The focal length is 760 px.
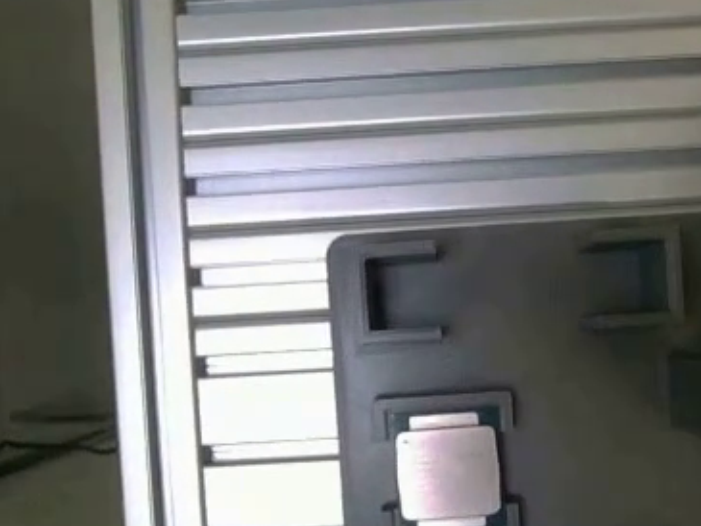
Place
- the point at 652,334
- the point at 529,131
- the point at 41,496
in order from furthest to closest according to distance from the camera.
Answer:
the point at 41,496
the point at 529,131
the point at 652,334

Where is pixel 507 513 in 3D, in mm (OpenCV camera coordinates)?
(65, 104, 300)

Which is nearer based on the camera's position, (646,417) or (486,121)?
(646,417)

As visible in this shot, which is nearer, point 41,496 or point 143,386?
point 143,386

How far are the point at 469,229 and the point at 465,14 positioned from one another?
0.095 m

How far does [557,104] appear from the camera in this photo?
1.085ft

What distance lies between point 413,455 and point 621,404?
0.092 metres

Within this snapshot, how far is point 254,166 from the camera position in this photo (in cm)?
34.3

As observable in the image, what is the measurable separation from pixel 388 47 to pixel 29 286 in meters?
0.995

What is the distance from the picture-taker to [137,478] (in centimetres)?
33.3

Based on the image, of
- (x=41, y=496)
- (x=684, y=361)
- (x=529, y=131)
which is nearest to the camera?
(x=684, y=361)

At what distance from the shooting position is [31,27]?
1.234m

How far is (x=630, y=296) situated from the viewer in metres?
0.313

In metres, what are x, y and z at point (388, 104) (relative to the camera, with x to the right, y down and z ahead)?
(0.017, -0.068, 0.338)

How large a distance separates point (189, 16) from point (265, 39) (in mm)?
35

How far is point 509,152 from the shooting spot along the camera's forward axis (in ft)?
1.087

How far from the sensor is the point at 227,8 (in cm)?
35.2

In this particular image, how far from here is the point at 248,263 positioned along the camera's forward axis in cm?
34.0

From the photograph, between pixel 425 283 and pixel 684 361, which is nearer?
pixel 684 361

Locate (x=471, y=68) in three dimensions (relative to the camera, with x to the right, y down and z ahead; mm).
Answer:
(53, -84, 336)

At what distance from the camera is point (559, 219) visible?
322 millimetres

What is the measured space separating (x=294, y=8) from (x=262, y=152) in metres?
0.065

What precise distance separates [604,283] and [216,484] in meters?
0.191
